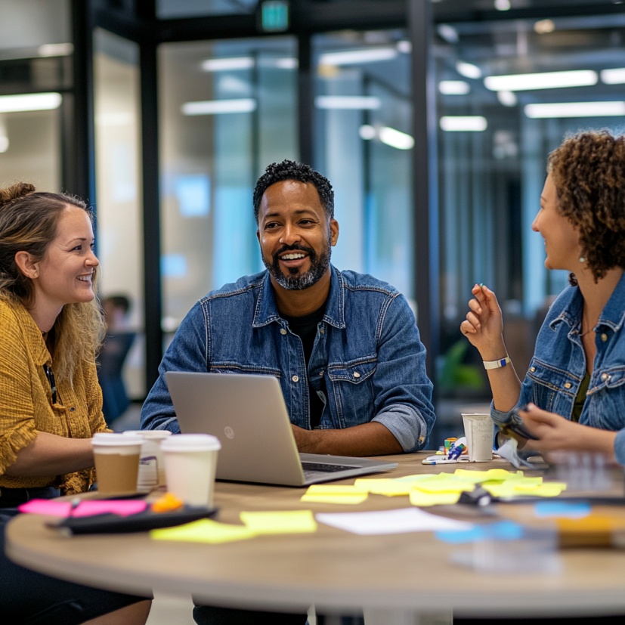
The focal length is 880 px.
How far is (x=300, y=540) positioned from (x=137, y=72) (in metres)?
4.79

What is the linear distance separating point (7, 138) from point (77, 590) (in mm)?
4420

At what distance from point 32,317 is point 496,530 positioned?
1409 mm

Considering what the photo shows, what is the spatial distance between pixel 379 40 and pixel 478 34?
0.59m

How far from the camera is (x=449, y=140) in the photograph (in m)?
5.48

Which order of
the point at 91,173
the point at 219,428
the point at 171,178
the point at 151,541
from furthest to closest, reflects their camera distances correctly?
the point at 171,178 → the point at 91,173 → the point at 219,428 → the point at 151,541

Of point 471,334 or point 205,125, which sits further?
point 205,125

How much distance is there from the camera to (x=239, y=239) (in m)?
5.89

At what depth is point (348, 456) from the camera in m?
2.13

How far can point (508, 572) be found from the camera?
1069 mm

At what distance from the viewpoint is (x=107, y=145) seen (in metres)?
6.68

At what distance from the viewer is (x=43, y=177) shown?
5.69 metres

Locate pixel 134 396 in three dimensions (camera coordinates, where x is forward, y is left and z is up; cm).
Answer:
(660, 134, -63)

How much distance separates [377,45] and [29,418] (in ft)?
13.1

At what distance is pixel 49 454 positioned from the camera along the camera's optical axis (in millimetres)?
1912

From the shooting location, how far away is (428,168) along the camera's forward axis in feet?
15.6

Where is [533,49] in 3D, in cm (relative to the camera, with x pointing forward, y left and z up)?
(527, -133, 157)

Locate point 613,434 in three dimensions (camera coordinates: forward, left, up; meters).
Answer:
(1.67, -0.57, -0.23)

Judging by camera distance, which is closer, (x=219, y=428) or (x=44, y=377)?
(x=219, y=428)

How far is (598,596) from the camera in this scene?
997 mm

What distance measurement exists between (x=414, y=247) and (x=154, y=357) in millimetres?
1827

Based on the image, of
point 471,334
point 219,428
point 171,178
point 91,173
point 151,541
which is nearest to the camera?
point 151,541
